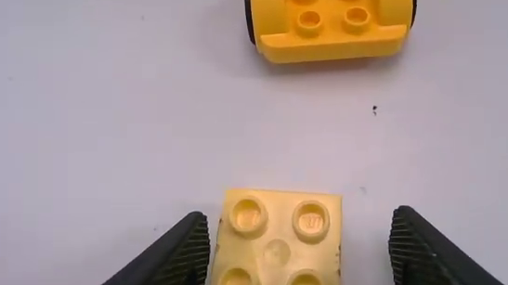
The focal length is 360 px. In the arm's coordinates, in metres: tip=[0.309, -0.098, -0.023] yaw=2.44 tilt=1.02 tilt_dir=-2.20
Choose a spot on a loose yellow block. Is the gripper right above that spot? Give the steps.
Loose yellow block: pixel (277, 252)
Where the gripper would land: (300, 228)
Error right in the image ≈ -0.006 m
Error up in the image ≈ -0.007 m
Image right, in the arm's axes = (cos(yaw), sin(yaw)) = (cos(2.44), sin(2.44)) = (-0.764, 0.645)
Image up, in the arm's axes = (-sin(yaw), cos(yaw)) = (-0.645, -0.764)
Move = error right × image right + error up × image up = -0.006 × (-0.764, 0.645) + (-0.007) × (-0.645, -0.764) = (0.009, 0.001) m
Goal = tip + move = (0.309, -0.098) + (0.009, 0.001) = (0.318, -0.097) m
Distance to move = √(0.009² + 0.001²) = 0.009 m
Lined up (within 0.02 m)? 0.009 < 0.02, so yes
